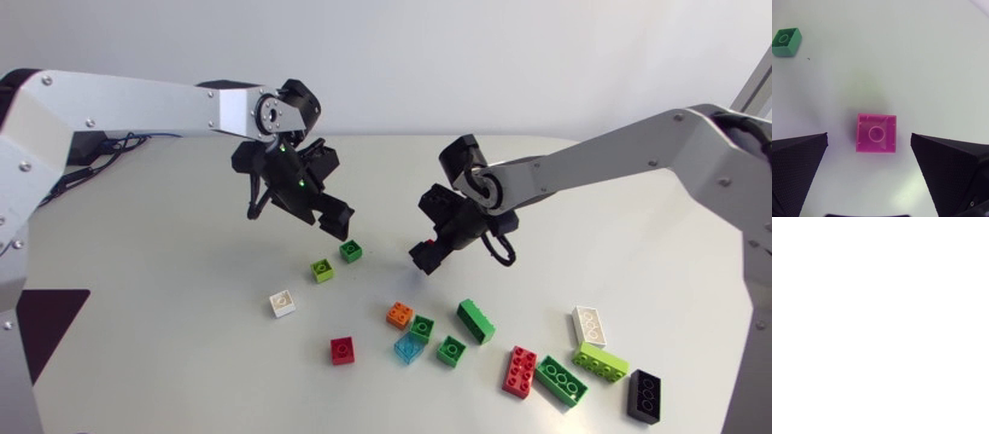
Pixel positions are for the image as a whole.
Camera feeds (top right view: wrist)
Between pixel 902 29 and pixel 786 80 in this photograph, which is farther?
pixel 902 29

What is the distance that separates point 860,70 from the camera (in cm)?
14.2

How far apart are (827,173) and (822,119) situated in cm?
5.3

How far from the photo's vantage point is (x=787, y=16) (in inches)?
5.82

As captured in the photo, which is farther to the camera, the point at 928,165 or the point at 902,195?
the point at 902,195

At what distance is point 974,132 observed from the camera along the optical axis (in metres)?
0.15

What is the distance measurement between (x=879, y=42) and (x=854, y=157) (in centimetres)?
13.3

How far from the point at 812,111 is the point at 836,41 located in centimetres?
8.9

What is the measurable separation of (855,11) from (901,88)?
0.445 feet

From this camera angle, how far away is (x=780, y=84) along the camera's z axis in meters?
0.12

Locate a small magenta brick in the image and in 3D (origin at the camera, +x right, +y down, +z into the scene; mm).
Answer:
(876,132), at (-3, 20, 112)

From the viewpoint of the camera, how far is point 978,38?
199 millimetres

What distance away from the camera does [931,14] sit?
0.19 metres

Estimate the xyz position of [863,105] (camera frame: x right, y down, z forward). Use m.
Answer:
(-0.017, -0.003, 0.134)

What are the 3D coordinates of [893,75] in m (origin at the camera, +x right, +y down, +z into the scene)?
(0.014, -0.036, 0.147)

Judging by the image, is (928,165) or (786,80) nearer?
(928,165)

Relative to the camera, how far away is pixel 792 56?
0.439 ft

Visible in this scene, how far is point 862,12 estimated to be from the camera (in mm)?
165
